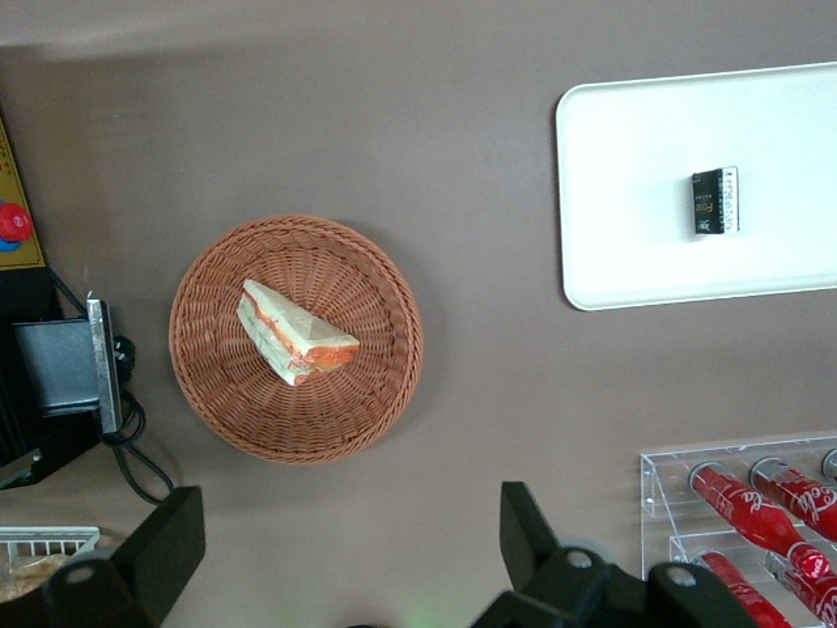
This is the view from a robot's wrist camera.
For my lab report, what is the width of the round reddish-brown wicker basket at pixel (309, 258) (centimeters)?

28.9 cm

Camera distance of the round reddish-brown wicker basket at pixel (309, 258) (centimeters)?

60.5 cm

